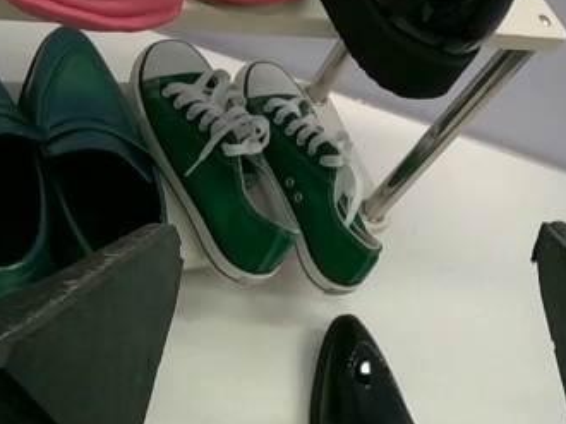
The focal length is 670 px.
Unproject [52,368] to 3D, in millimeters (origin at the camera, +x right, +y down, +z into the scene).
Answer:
(-32, 22, 101)

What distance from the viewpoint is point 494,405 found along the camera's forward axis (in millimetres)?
703

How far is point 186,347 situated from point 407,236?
30.5 cm

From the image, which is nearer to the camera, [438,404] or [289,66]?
[438,404]

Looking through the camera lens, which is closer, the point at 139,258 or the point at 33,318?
the point at 33,318

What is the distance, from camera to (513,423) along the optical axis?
700 mm

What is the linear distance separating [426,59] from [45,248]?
261 millimetres

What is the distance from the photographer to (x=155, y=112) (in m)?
0.614

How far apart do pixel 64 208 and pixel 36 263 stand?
0.046m

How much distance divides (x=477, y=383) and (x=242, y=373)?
26.3cm

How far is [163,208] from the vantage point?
50.2 centimetres

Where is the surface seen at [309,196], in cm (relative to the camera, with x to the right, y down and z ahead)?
(2.5, -1.4, 61.1)

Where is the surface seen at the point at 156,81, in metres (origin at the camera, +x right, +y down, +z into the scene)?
(-0.113, -0.119, 0.627)

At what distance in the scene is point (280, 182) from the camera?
62.9cm

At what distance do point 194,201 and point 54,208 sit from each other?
0.142 metres

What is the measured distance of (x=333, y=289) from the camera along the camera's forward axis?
0.611 meters

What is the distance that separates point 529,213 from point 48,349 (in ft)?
2.927

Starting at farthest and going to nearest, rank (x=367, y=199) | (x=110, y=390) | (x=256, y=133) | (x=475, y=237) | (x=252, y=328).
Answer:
(x=475, y=237), (x=367, y=199), (x=252, y=328), (x=256, y=133), (x=110, y=390)

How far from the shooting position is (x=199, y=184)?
58.4 cm

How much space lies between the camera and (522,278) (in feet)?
2.720

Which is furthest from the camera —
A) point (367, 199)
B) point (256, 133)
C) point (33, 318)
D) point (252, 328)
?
point (367, 199)

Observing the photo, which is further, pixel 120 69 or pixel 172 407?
pixel 120 69

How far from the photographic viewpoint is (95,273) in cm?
11.7
